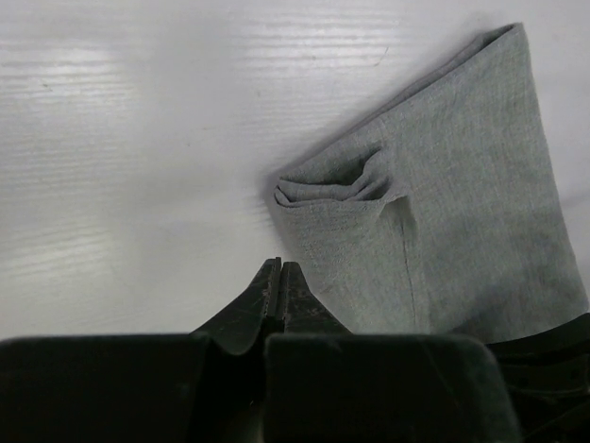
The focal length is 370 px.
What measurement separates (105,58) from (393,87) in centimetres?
14.8

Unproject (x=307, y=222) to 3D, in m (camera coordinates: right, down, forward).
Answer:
(0.007, 0.001, 0.204)

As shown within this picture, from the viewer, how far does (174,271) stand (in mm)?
207

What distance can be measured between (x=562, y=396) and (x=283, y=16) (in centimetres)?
25.8

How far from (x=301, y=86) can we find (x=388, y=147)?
62 millimetres

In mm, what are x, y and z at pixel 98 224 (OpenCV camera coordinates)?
(-99, 1, 186)

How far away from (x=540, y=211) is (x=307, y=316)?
0.273 metres

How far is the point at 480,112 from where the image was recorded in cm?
23.6

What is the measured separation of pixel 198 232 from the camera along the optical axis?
0.204 metres

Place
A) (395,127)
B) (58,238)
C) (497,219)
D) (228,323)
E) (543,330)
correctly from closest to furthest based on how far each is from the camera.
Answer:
(228,323), (58,238), (395,127), (497,219), (543,330)

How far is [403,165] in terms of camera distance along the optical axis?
0.738 feet

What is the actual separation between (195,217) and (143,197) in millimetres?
28

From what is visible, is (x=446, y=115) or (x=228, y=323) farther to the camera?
(x=446, y=115)

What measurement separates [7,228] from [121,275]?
5.5 cm

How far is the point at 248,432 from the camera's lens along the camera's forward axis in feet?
0.215

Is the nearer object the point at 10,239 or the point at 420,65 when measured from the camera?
the point at 10,239

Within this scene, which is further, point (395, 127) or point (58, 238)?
point (395, 127)

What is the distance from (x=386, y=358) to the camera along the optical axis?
3.3 centimetres

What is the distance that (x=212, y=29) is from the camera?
0.173 meters

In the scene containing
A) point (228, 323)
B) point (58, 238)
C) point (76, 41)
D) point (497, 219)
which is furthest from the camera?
point (497, 219)

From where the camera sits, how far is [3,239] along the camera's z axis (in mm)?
174

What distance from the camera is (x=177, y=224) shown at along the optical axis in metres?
0.199

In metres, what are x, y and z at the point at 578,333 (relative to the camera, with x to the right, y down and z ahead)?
(0.166, 0.066, 0.212)
